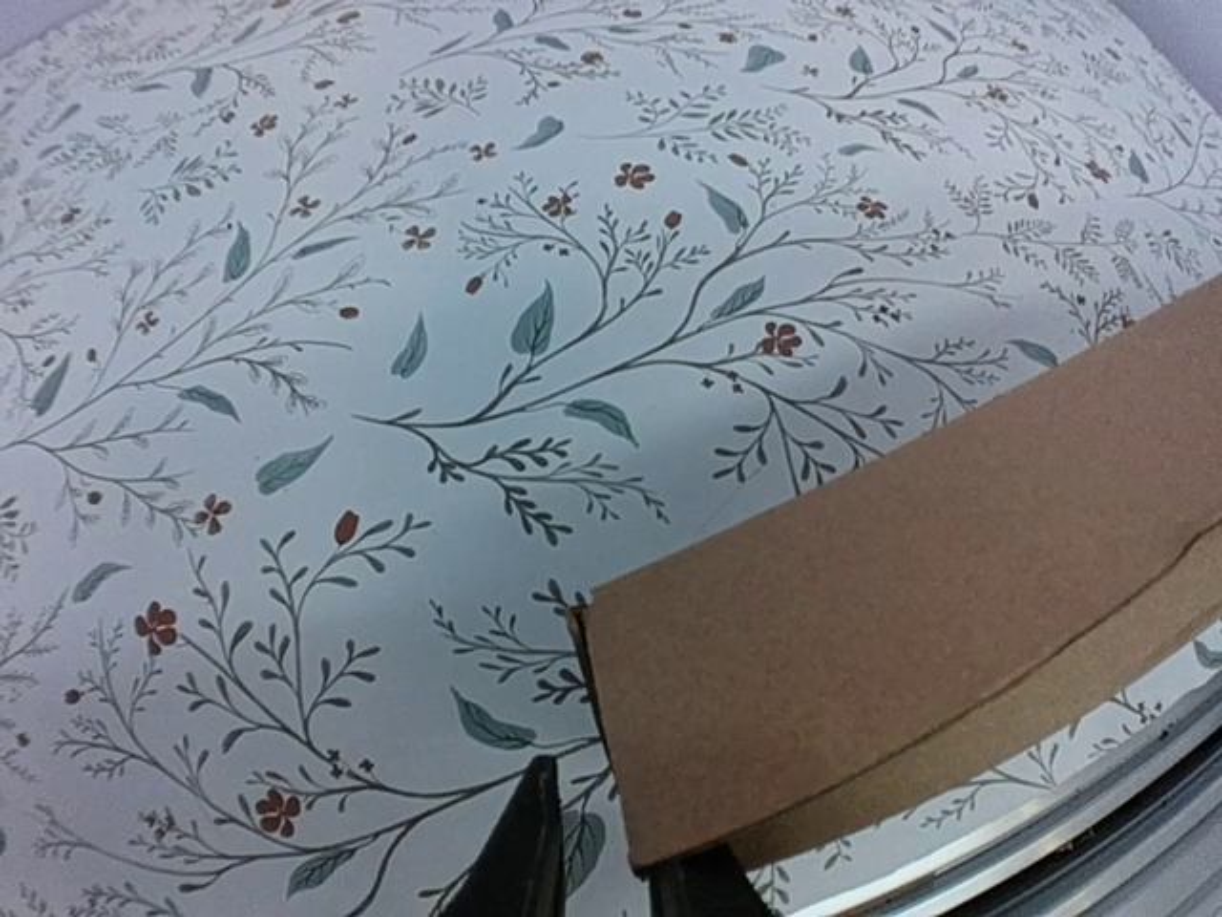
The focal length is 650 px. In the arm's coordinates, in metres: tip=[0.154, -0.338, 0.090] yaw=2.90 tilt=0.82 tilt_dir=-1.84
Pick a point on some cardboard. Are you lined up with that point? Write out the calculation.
Cardboard: at (812, 673)
Spot straight below the gripper: (607, 785)
Gap right in the image: about 0.026 m
Gap up in the image: about 0.017 m
Image right, in the arm's axes = (cos(yaw), sin(yaw)) = (cos(2.90), sin(2.90)) = (-0.971, 0.239)
Image up, in the arm's axes = (-sin(yaw), cos(yaw)) = (-0.239, -0.971)
Move = gap right * image right + gap up * image up = 0.026 * (-0.971, 0.239) + 0.017 * (-0.239, -0.971) = (-0.029, -0.010) m
Goal = tip + move = (0.154, -0.338) + (-0.029, -0.010) = (0.125, -0.348) m
Length of the move = sqrt((-0.029)^2 + (-0.010)^2) = 0.031 m
Lined up (within 0.02 m)? 0.031 >= 0.02, so no
